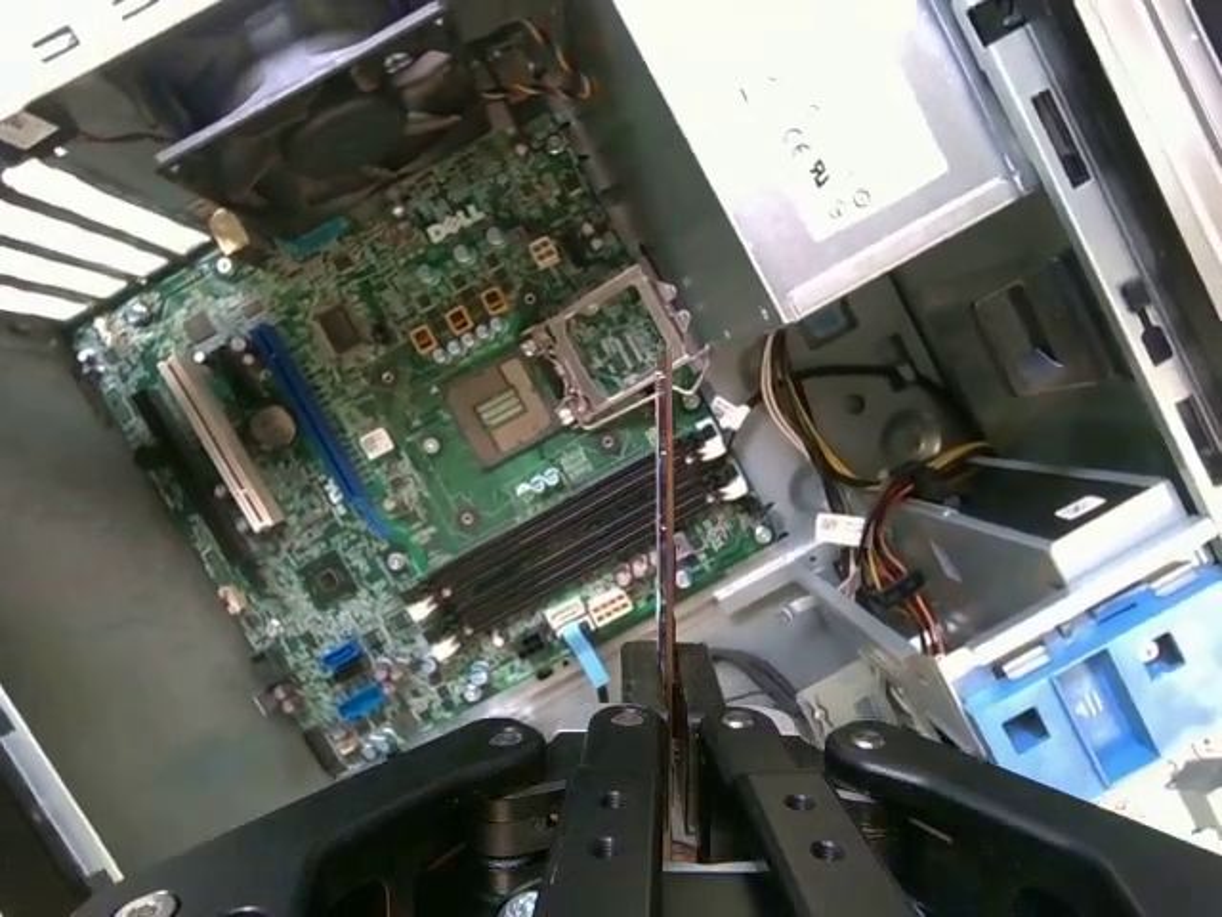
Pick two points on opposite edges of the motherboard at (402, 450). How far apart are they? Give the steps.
Real size ≈ 24.9 cm
Opposite edges: (201, 558), (674, 306)
Size in the image = √((674 - 201)² + (558 - 306)²) = 536 px
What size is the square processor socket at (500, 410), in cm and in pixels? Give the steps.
Real size ≈ 4.0 cm
Opposite edges: (479, 370), (520, 448)
Size in the image = √((520 - 479)² + (448 - 370)²) = 88 px
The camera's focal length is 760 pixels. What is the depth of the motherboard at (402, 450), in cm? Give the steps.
Depth = focal length · real size / size in the image = 760 · 24.9 / 536 = 35.3 cm
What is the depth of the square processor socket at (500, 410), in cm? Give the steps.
Depth = focal length · real size / size in the image = 760 · 4.0 / 88 = 34.5 cm
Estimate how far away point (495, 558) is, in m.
0.351
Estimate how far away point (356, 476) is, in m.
0.347
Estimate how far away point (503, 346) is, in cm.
34.9
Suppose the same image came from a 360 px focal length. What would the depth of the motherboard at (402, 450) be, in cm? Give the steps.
Depth = focal length · real size / size in the image = 360 · 24.9 / 536 = 16.7 cm
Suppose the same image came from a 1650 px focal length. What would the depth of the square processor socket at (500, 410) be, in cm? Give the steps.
Depth = focal length · real size / size in the image = 1650 · 4.0 / 88 = 75.0 cm
